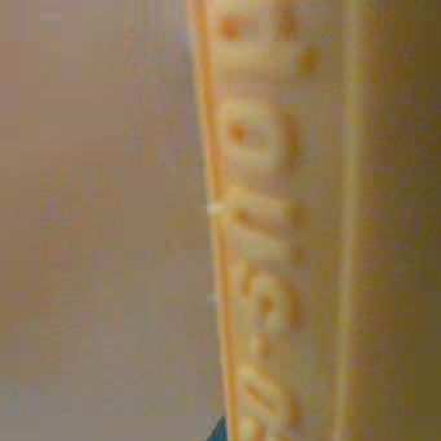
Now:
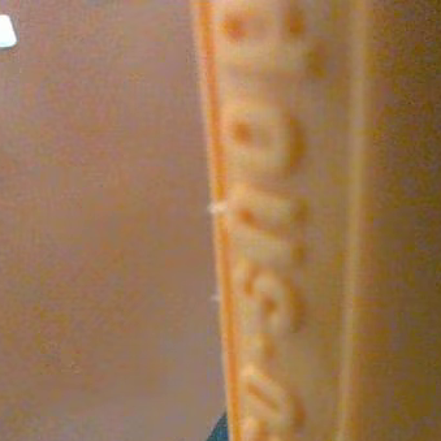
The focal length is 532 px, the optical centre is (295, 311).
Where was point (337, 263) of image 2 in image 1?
moved
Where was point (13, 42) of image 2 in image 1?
out of view
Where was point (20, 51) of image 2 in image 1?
out of view
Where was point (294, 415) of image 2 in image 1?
moved
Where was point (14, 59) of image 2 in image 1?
out of view
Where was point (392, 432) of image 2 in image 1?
moved
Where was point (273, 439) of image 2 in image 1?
moved
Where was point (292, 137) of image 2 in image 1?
moved
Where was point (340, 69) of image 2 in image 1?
moved
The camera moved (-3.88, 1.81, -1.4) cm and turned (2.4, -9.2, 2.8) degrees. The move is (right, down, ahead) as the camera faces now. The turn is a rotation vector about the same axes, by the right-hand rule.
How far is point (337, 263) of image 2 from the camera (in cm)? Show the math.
Match in image 1: it moved, so can't triangulate
Depth ≈ 4.9 cm
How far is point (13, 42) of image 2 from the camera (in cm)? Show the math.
Match in image 1: out of view, so can't triangulate
Depth ≈ 53.3 cm
